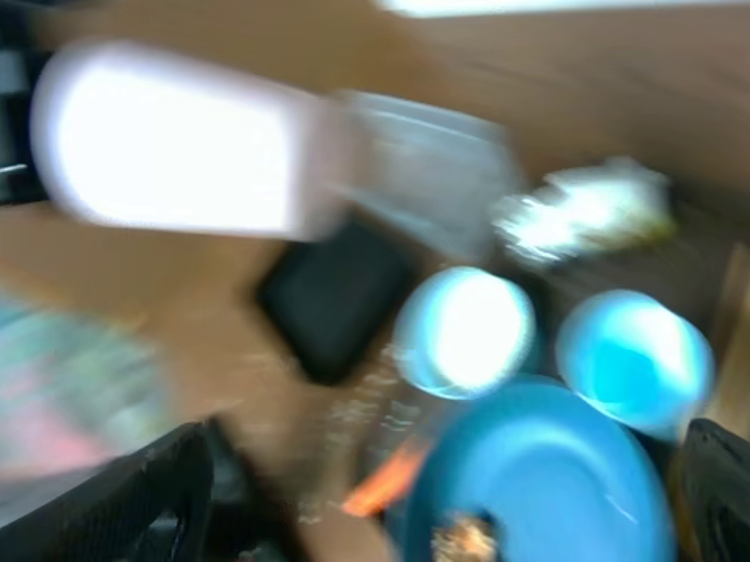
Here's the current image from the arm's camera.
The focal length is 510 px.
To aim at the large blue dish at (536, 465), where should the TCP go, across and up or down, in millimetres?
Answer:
right 67 millimetres and down 229 millimetres
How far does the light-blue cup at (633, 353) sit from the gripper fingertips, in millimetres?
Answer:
261 millimetres
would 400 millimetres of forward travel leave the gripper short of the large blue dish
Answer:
no
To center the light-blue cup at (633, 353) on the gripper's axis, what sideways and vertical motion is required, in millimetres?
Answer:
right 117 millimetres and down 109 millimetres
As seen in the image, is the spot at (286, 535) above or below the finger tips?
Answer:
below
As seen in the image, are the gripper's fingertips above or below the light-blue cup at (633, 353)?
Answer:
below
